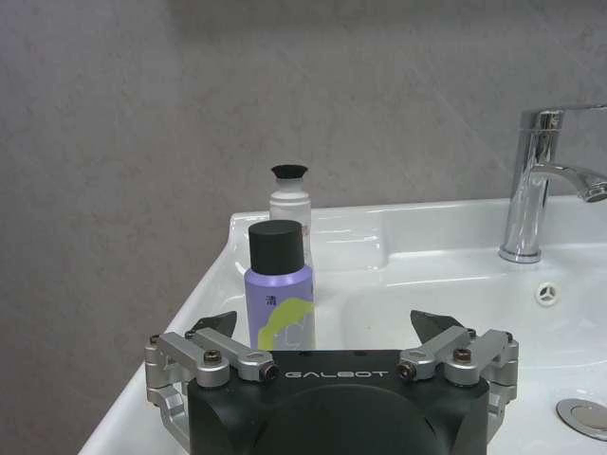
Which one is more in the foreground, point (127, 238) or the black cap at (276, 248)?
The black cap at (276, 248).
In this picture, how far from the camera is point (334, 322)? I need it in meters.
Approximately 0.349 m.
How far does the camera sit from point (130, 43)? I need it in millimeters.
Approximately 468 mm.
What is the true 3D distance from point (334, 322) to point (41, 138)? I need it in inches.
Approximately 18.4 in.
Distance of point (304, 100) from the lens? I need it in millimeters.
Approximately 492 mm.
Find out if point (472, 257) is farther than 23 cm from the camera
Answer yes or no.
Yes.
